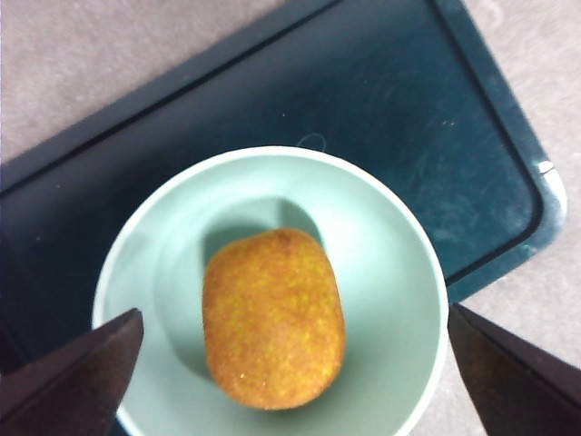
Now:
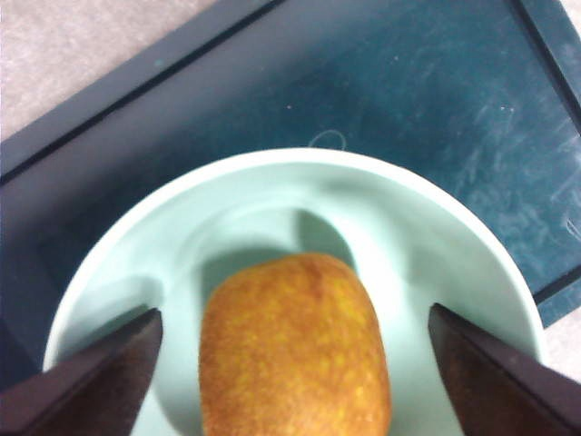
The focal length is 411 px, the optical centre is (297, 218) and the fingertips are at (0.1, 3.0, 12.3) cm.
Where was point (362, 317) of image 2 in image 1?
[320, 268]
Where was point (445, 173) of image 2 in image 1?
[401, 170]
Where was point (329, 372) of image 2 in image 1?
[298, 307]
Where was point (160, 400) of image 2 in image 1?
[170, 339]
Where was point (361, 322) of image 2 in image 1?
[320, 271]
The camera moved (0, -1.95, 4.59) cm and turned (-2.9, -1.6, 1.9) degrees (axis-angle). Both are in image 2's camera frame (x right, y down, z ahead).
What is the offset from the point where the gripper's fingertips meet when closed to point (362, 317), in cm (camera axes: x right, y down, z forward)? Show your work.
In image 1: (320, 268)
Lens distortion: small
Without the rotation = (320, 268) rotated by (2.9, 1.6, -1.9) degrees = (333, 246)
Shift in y = 246 - 317 = -71 px
Pixels from centre = 246 - 218 = 28 px
Depth = (focal length * move down - pixels from centre * move ahead) / shift = (411 * (-1.95) - 28 * 4.59) / (-71) = (-801.45 - 128.52) / (-71) = -929.97 / (-71) = 13.1 cm
Right of the camera = (x - centre x) * depth / focal length = (362 - 297) * 13.1 / 411 = 2.1 cm
Down from the camera = (y - centre y) * depth / focal length = (317 - 218) * 13.1 / 411 = 3.2 cm
Offset = (right, down, depth) - fingertips = (2.1, 3.2, 13.1) - (0.1, 3.0, 12.3) = (2.0, 0.2, 0.8) cm
Would closing now pinch that exact spot? maybe
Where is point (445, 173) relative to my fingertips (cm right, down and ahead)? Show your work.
In image 1: (401, 170)
Lens distortion: small
Without the rotation = (401, 170) rotated by (2.9, 1.6, -1.9) degrees = (412, 145)
Shift in x = 412 - 445 = -33 px
Pixels from centre = 412 - 297 = 115 px
Depth = (focal length * move right - pixels from centre * move ahead) / shift = (411 * 0 - 115 * 4.59) / (-33) = (0 - 527.85) / (-33) = -527.85 / (-33) = 16.0 cm
Right of the camera = (x - centre x) * depth / focal length = (445 - 297) * 16.0 / 411 = 5.8 cm
Down from the camera = (y - centre y) * depth / focal length = (173 - 218) * 16.0 / 411 = -1.8 cm
Offset = (right, down, depth) - fingertips = (5.8, -1.8, 16.0) - (0.1, 3.0, 12.3) = (5.7, -4.8, 3.7) cm
Would closing now pinch that exact spot? no
